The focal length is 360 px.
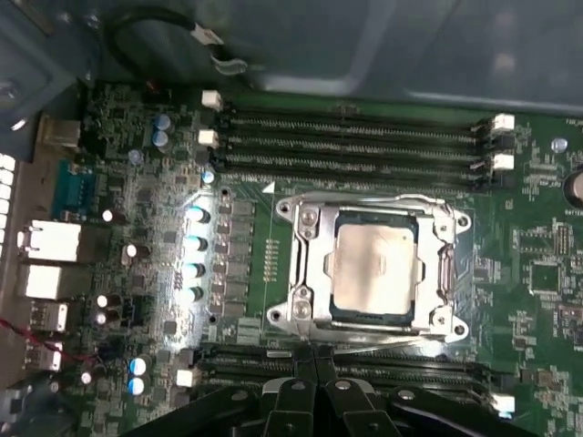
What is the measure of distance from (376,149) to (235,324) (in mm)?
117

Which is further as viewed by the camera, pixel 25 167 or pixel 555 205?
pixel 555 205

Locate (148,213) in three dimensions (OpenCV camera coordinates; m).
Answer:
(-0.074, -0.005, 0.189)

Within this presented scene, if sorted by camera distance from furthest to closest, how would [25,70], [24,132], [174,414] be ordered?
[24,132], [25,70], [174,414]

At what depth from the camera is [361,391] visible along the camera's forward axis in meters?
0.109

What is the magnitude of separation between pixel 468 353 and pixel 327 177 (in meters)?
0.116

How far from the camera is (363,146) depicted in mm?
192

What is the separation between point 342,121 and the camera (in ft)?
0.627

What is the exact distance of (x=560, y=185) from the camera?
0.633 feet

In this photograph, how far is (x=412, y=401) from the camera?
102 mm

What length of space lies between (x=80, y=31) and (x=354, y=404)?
170mm

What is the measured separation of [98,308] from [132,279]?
20mm

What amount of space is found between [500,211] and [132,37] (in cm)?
19.8

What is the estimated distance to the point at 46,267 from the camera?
158mm

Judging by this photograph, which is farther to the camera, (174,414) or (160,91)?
(160,91)

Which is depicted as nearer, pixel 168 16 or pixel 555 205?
pixel 168 16

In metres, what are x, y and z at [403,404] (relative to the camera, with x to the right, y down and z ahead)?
(0.032, 0.051, 0.101)

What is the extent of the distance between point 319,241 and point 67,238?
11.6cm

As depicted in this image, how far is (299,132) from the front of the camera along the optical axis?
0.631 ft

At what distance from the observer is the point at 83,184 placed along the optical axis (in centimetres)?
18.5

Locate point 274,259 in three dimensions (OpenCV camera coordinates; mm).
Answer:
(-8, 19, 187)

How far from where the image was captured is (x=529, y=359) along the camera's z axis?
183 mm

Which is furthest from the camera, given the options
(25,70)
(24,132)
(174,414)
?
(24,132)
